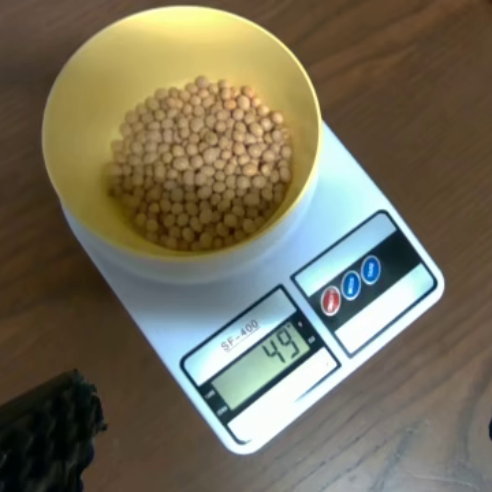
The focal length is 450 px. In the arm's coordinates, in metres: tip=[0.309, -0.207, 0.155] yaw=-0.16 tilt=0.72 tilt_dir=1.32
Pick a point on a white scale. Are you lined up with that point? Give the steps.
White scale: pixel (261, 335)
Going straight down, the gripper lands at: (276, 380)
Offset right in the image ≈ -0.008 m
Offset up in the image ≈ 0.024 m
Image right, in the arm's axes = (cos(yaw), sin(yaw)) = (cos(-0.16), sin(-0.16)) = (0.987, -0.159)
Image up, in the arm's axes = (-sin(yaw), cos(yaw)) = (0.159, 0.987)
Move = offset right · image right + offset up · image up = -0.008 · (0.987, -0.159) + 0.024 · (0.159, 0.987) = (-0.004, 0.025) m
Goal = tip + move = (0.309, -0.207) + (-0.004, 0.025) = (0.305, -0.182) m
Length of the move = √((-0.004)² + 0.025²) = 0.025 m
Lined up (within 0.02 m)? 0.025 ≥ 0.02, so no
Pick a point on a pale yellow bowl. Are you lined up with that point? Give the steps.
Pale yellow bowl: pixel (174, 43)
Going straight down, the gripper lands at: (276, 380)
Offset right in the image ≈ -0.054 m
Offset up in the image ≈ 0.159 m
Image right, in the arm's axes = (cos(yaw), sin(yaw)) = (cos(-0.16), sin(-0.16)) = (0.987, -0.159)
Image up, in the arm's axes = (-sin(yaw), cos(yaw)) = (0.159, 0.987)
Move = offset right · image right + offset up · image up = -0.054 · (0.987, -0.159) + 0.159 · (0.159, 0.987) = (-0.028, 0.166) m
Goal = tip + move = (0.309, -0.207) + (-0.028, 0.166) = (0.281, -0.041) m
Length of the move = √((-0.028)² + 0.166²) = 0.168 m
Lined up (within 0.02 m)? 0.168 ≥ 0.02, so no
